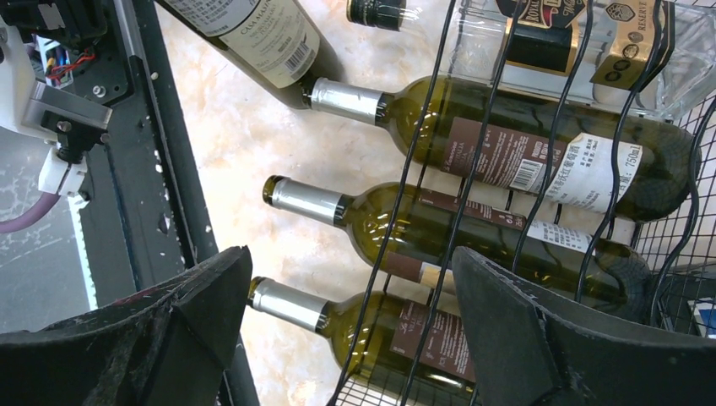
1. Does the distance from the fingertips to the dark green wine bottle at (359,213), in a straight line, come to at most 0.3m? Return a boolean.
true
2. Which way, left or right, should the dark green wine bottle at (359,213) be dragged across the image to reach the wine rack at (659,234)?
right
